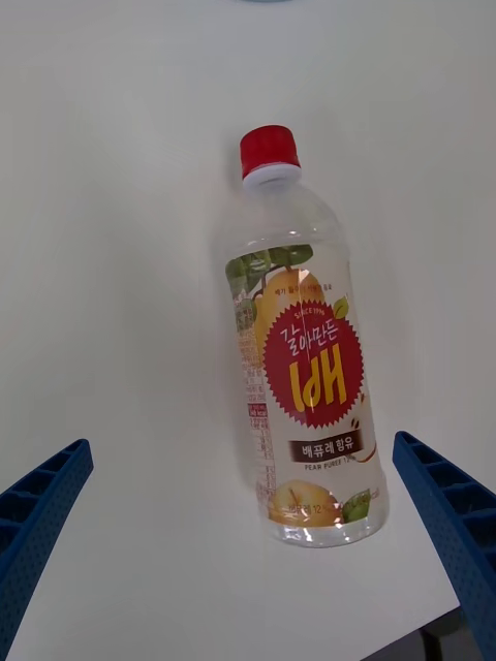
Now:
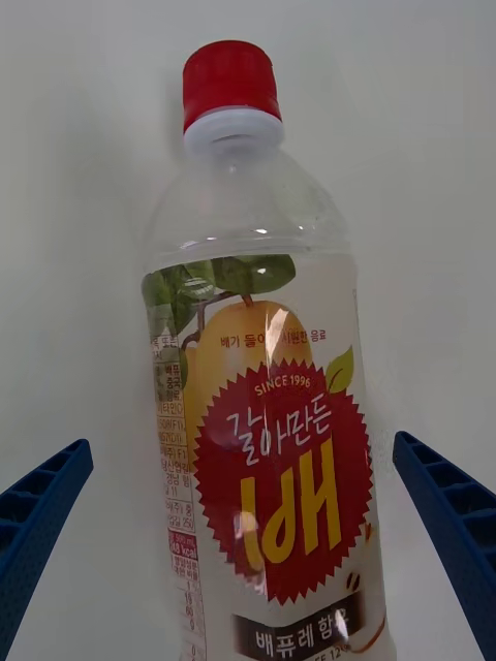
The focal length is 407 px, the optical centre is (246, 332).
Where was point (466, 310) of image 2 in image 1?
[429, 276]
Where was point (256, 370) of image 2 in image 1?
[295, 305]
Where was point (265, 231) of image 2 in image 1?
[294, 232]
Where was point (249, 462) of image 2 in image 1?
[294, 353]
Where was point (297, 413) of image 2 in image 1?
[318, 328]
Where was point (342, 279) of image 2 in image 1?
[339, 256]
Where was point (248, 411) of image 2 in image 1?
[292, 327]
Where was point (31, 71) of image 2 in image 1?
[138, 142]
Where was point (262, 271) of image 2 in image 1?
[295, 253]
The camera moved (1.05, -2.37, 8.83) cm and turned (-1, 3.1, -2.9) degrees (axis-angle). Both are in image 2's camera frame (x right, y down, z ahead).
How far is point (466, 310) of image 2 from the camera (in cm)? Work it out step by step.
Same point in image 1: (429, 276)
Lens distortion: small
Corrected for the turn = (429, 276) rotated by (1, -3.1, 2.9) degrees = (406, 279)
Disparity in x = 406 - 466 = -60 px
Pixels from centre = 406 - 246 = 160 px
Depth = (focal length × move right - pixels from centre × move ahead) / disparity = (407 × 1.05 - 160 × 8.83) / (-60) = (427.35 - 1412.8) / (-60) = -985.45 / (-60) = 16.4 cm
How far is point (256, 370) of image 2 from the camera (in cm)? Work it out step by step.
Same point in image 1: (295, 305)
Lens distortion: small
Corrected for the turn = (295, 305) rotated by (1, -3.1, 2.9) degrees = (274, 300)
Disparity in y = 300 - 370 = -70 px
Pixels from centre = 300 - 332 = -32 px
Depth = (focal length × move down - pixels from centre × move ahead) / disparity = (407 × (-2.37) - (-32) × 8.83) / (-70) = (-964.59 - (-282.56)) / (-70) = -682.03 / (-70) = 9.7 cm
